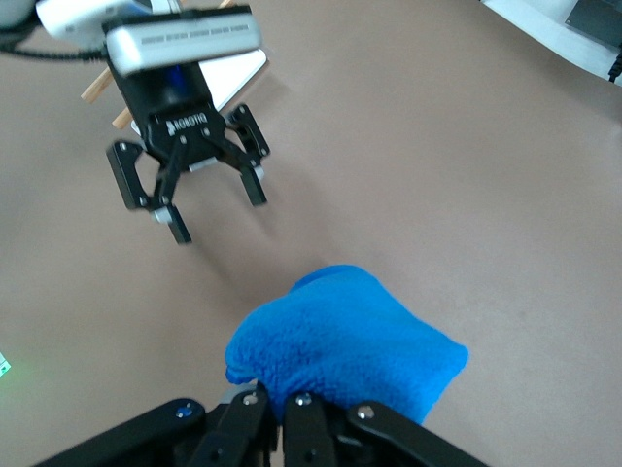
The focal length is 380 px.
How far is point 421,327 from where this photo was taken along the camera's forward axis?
0.16 meters

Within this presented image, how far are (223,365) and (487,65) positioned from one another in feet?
1.89

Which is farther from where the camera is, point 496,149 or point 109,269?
point 109,269

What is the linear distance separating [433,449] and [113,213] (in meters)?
0.64

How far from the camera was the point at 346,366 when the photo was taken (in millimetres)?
133

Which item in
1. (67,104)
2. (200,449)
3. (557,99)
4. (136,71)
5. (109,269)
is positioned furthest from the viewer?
(67,104)

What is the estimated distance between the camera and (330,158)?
56.1 centimetres

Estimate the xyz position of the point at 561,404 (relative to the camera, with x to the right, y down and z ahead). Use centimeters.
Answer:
(29.4, 20.1, 44.2)

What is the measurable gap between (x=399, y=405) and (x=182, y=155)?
0.30 metres

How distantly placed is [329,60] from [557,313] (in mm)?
484

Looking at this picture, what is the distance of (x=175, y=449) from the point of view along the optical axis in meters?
0.10

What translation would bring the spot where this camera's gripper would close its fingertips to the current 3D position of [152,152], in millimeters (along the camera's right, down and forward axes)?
(-140, -137, 187)

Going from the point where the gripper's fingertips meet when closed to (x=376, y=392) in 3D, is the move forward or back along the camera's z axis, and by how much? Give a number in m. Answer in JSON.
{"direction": "back", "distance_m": 0.036}

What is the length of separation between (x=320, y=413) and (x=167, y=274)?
51.2 centimetres

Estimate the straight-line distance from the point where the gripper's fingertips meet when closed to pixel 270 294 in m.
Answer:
0.38

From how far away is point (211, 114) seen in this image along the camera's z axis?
14.46 inches

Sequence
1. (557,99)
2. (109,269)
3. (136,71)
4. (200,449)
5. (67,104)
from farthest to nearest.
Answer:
(67,104), (109,269), (557,99), (136,71), (200,449)

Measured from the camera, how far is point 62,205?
0.63 m

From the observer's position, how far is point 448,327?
483mm

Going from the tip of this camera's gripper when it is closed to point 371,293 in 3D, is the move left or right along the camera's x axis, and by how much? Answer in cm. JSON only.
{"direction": "right", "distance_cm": 3.8}

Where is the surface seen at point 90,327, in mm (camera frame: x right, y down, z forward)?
(-345, 143, 577)

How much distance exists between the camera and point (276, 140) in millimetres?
583

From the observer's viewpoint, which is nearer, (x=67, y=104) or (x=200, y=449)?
(x=200, y=449)

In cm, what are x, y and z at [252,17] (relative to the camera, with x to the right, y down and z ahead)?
(-5.3, -18.7, 32.1)

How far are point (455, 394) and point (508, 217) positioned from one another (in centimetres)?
23.9

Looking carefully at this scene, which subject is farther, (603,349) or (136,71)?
(603,349)

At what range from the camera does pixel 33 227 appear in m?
0.64
